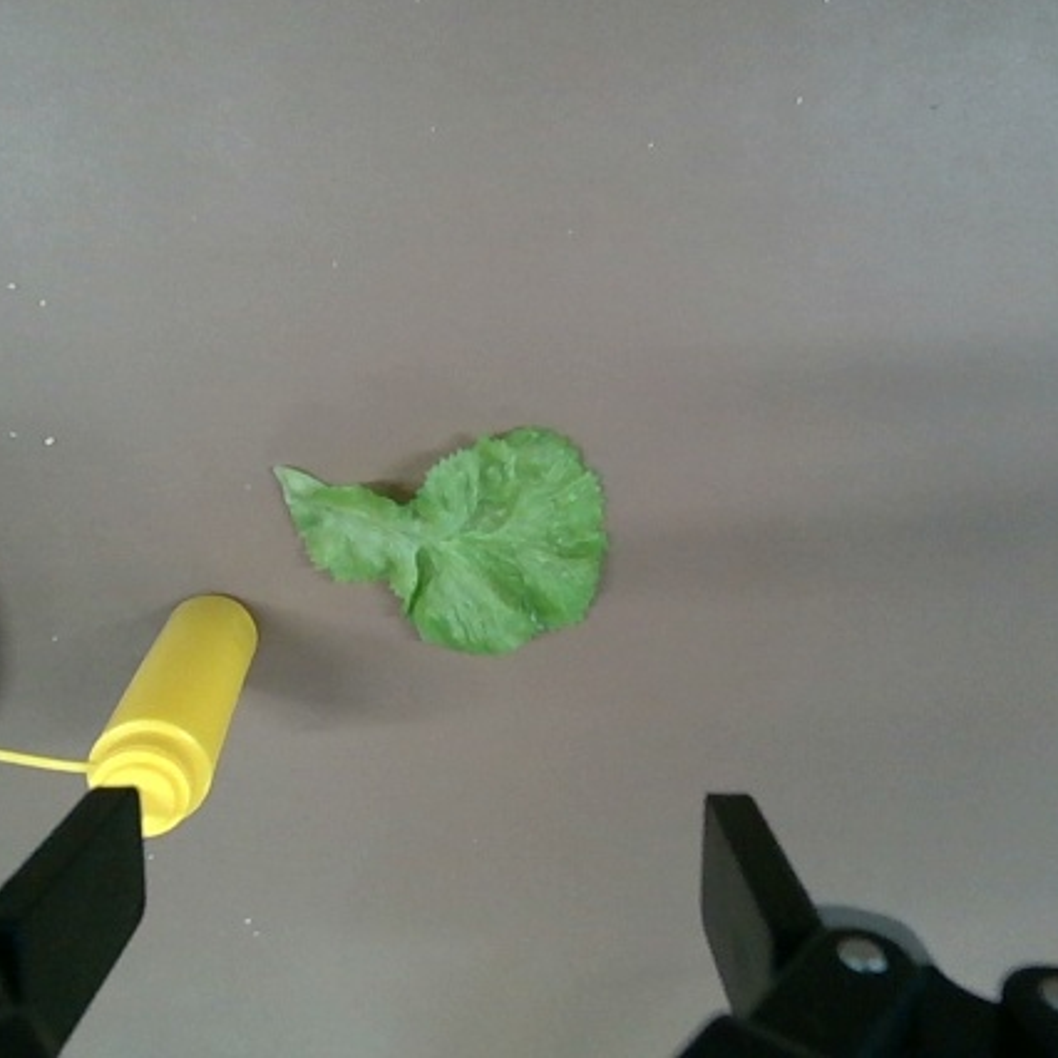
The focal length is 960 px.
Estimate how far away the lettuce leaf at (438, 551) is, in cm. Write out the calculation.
Actual span ≈ 14.3 cm
Edges: (325, 570), (602, 526)
Span in pixels = √((602 - 325)² + (570 - 526)²) = 280 px
Depth = focal length × actual span / span in pixels = 960 × 14.3 / 280 = 49.0 cm
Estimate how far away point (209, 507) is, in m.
0.489
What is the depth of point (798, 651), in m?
0.518
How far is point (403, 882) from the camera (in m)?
0.549
